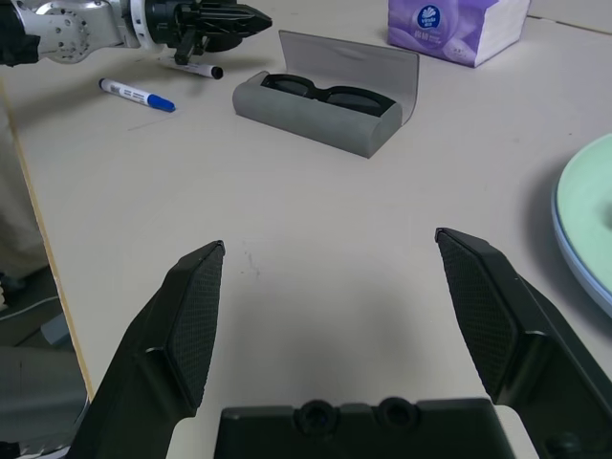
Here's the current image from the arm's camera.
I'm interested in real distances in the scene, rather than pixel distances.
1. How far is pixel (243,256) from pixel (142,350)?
around 0.168 m
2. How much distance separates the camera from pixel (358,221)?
around 0.259 m
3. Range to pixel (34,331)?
around 1.130 m
